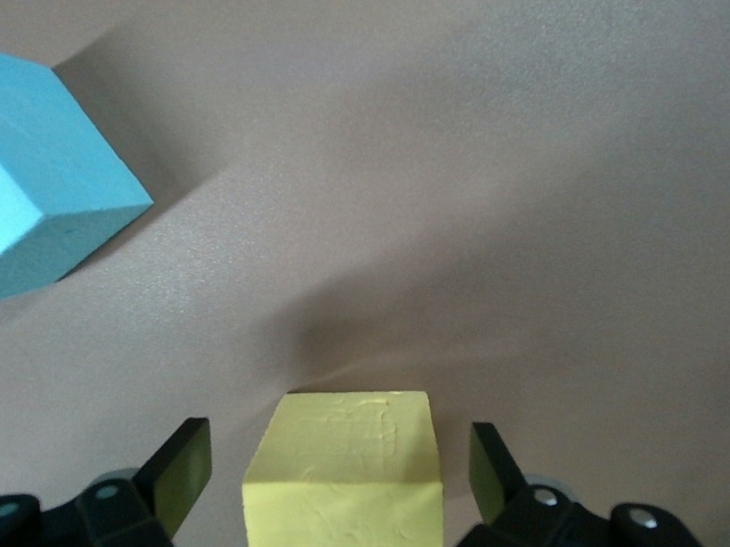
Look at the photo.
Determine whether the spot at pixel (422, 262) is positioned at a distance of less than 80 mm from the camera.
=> No.
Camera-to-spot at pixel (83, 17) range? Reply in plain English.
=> It's 161 mm away.
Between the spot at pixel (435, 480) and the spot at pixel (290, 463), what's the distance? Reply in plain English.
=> About 48 mm, straight-line.
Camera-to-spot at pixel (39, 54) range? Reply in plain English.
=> Somewhere near 164 mm.
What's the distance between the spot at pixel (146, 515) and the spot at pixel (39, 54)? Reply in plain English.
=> It comes to 170 mm.
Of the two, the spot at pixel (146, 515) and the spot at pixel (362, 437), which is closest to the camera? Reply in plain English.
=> The spot at pixel (146, 515) is closer to the camera.
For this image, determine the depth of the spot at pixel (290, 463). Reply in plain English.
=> About 147 mm from the camera.
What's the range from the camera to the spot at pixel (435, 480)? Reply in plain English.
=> Roughly 138 mm.
